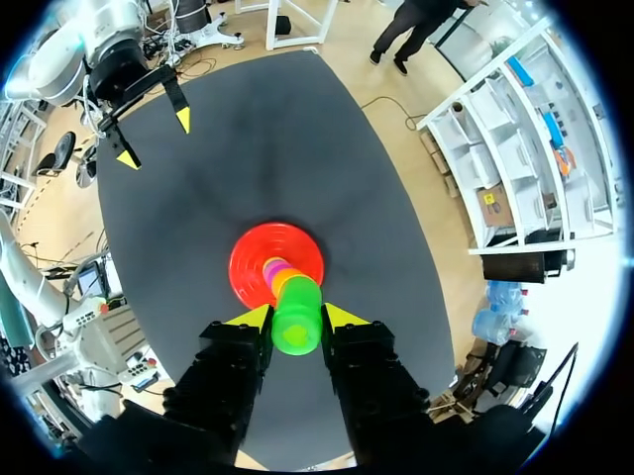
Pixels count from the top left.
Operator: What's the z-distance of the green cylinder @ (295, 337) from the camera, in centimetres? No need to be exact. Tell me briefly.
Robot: Close to 8 cm.
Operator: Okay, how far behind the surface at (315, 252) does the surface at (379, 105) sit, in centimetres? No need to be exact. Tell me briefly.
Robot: Roughly 96 cm farther from the camera.
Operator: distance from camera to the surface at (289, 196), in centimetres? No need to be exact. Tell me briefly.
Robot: About 40 cm from the camera.
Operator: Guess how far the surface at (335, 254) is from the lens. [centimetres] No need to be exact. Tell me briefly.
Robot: About 40 cm from the camera.
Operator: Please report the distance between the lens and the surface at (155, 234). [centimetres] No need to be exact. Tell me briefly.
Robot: The surface at (155, 234) sits about 35 cm away.
